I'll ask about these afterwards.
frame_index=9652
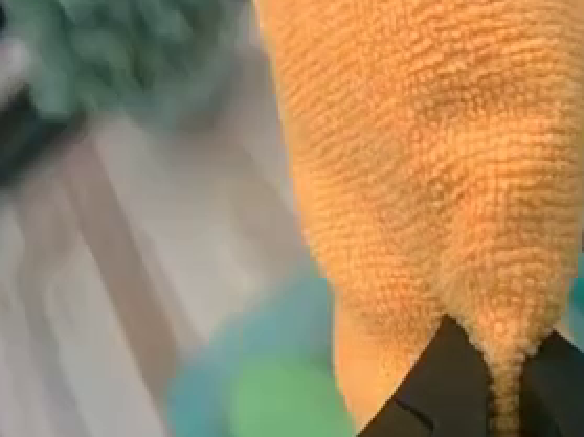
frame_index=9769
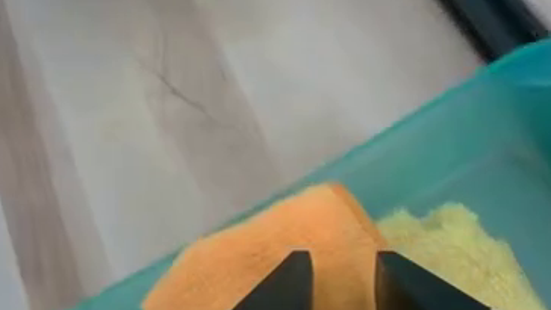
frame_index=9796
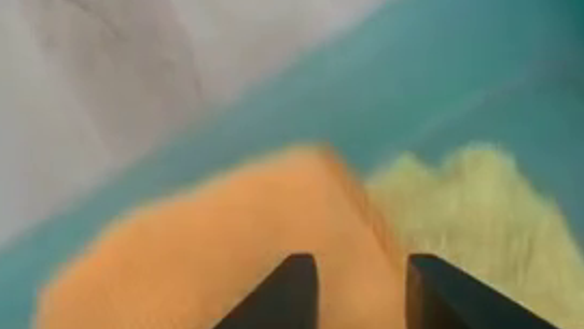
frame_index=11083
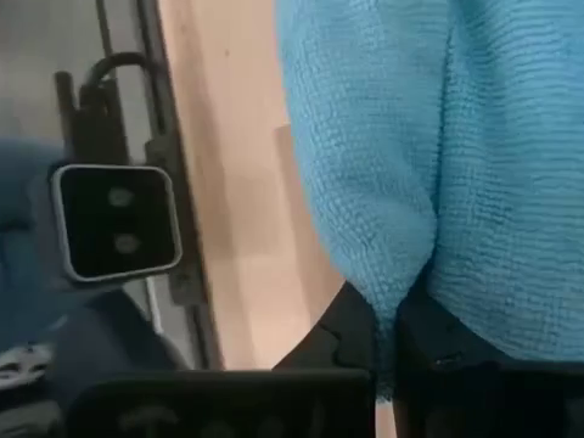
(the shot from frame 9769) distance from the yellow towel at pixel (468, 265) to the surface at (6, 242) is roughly 23 cm
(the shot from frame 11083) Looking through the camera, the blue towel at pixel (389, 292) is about 9 cm away.
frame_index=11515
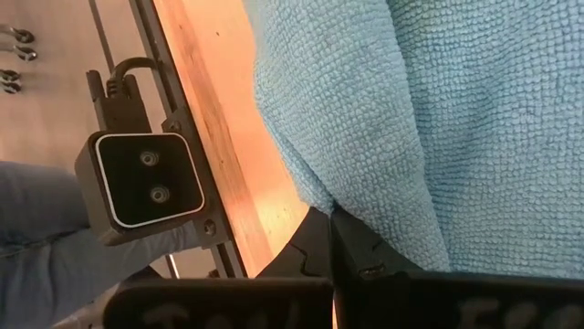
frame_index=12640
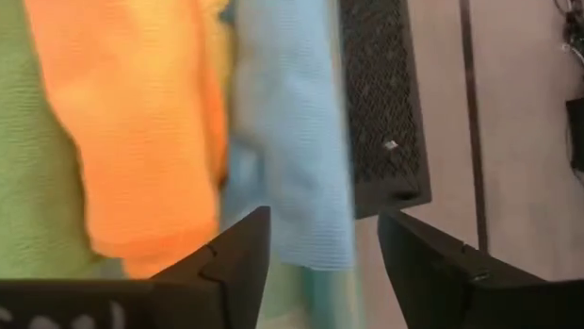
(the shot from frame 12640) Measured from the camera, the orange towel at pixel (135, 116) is 13 cm away.
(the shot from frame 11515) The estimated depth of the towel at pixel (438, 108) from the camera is 9 cm.
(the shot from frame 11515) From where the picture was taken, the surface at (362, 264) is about 6 cm away.
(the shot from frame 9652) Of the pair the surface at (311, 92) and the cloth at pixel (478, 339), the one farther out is the surface at (311, 92).
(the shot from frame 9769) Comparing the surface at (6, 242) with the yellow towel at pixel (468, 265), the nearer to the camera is the yellow towel at pixel (468, 265).
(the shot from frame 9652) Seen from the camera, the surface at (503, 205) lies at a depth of 9 cm.
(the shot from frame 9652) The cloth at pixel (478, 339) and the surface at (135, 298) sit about 41 cm from each other.
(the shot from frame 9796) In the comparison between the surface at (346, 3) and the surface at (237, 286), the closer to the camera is the surface at (237, 286).
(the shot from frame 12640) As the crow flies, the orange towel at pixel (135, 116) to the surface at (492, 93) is 199 cm.
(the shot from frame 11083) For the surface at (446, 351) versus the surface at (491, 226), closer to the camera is the surface at (446, 351).
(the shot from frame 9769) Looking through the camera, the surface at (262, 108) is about 24 cm away.
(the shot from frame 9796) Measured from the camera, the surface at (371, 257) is 13 cm away.
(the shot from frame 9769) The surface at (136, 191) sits 24 cm from the camera.
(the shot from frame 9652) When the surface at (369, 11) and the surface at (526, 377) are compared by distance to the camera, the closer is the surface at (526, 377).
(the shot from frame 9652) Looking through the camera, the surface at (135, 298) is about 48 cm away.
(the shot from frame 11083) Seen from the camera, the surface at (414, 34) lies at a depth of 10 cm.
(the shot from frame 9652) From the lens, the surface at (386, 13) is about 10 cm away.
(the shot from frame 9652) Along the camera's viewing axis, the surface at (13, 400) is 49 cm out.
